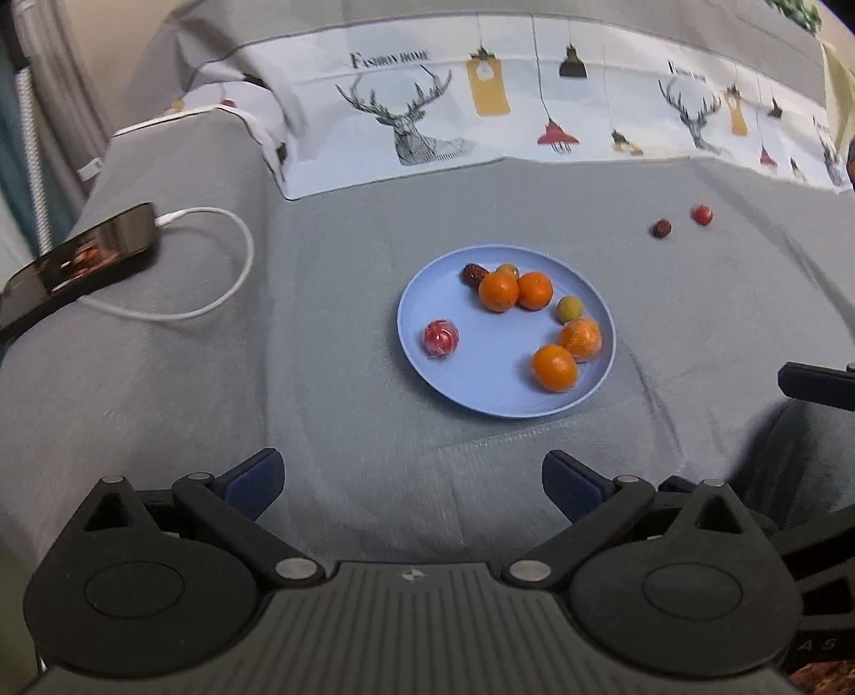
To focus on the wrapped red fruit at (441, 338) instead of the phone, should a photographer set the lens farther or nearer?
farther
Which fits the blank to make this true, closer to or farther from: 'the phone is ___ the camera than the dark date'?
closer to
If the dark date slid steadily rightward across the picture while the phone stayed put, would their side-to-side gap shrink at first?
no
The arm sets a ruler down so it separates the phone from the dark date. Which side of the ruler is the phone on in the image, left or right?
left
